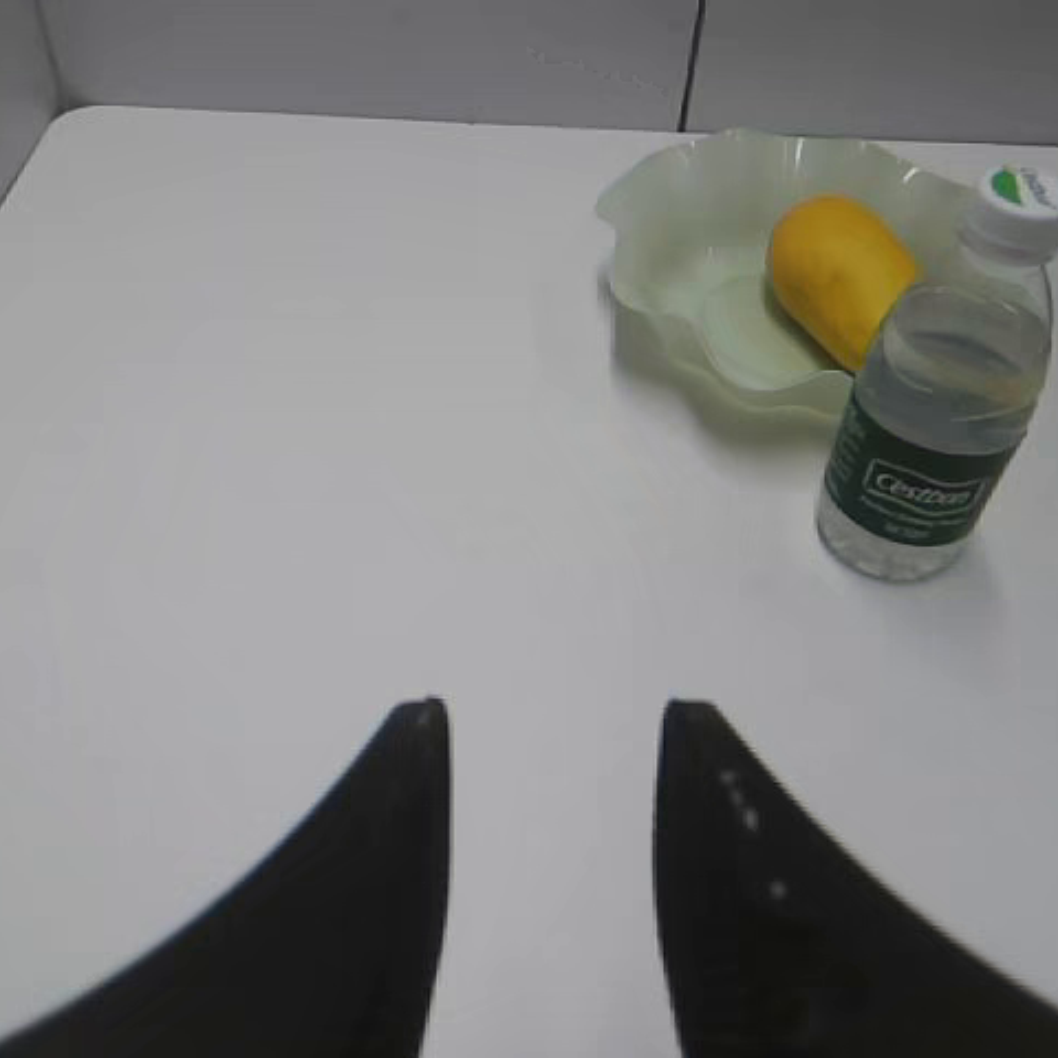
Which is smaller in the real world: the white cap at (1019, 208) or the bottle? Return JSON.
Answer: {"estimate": "white cap"}
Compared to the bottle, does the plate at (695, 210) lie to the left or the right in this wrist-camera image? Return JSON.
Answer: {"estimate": "left"}
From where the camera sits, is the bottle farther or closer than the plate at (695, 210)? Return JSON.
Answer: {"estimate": "closer"}
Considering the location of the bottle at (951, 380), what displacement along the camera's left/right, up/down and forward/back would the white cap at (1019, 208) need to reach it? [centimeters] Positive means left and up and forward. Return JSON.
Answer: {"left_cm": 0.6, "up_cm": -5.0, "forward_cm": 3.9}
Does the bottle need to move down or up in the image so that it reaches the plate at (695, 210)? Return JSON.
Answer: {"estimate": "up"}
